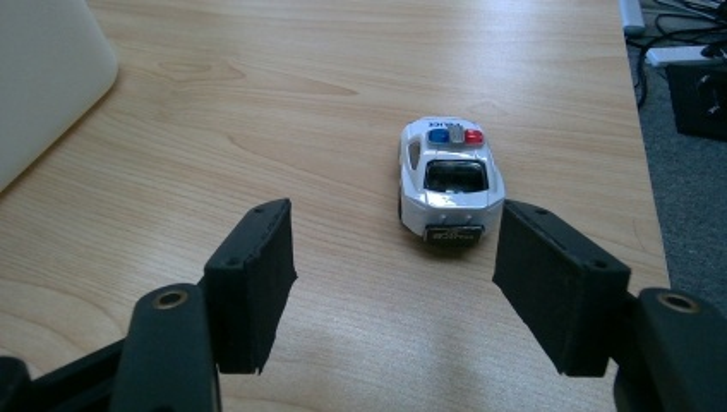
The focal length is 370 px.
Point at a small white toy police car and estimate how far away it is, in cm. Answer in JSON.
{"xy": [448, 175], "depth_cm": 14.1}
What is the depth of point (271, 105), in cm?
21.1
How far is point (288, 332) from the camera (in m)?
0.14
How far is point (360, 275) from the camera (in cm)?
15.1
